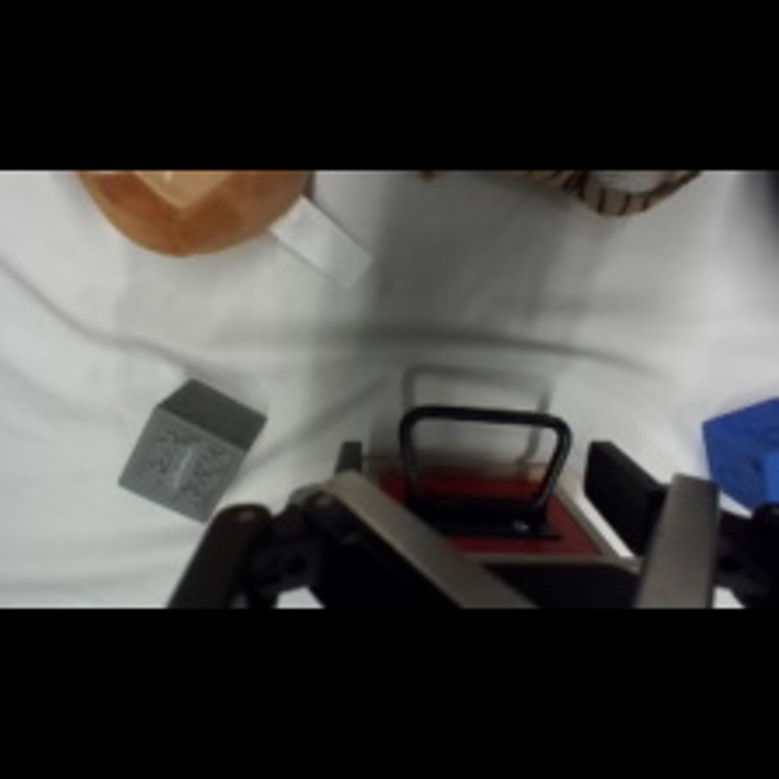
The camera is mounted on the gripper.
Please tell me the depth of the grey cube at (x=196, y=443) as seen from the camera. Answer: The grey cube at (x=196, y=443) sits about 24.1 cm away.
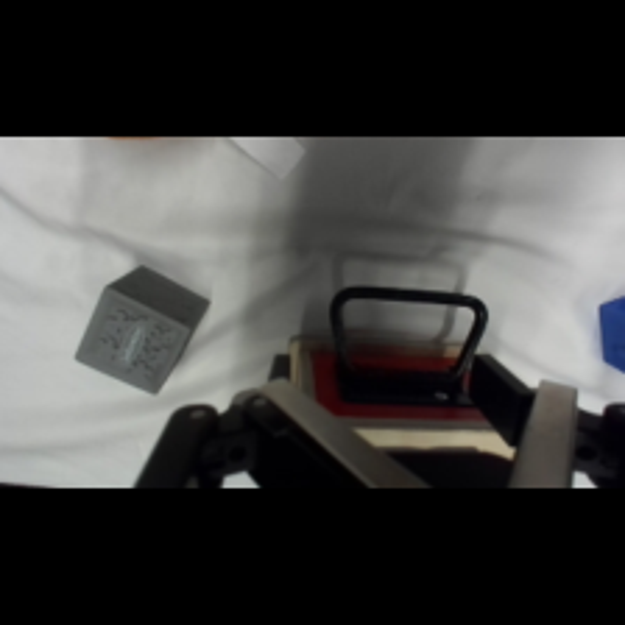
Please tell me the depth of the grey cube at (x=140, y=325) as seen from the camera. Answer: The grey cube at (x=140, y=325) sits about 21.1 cm away.
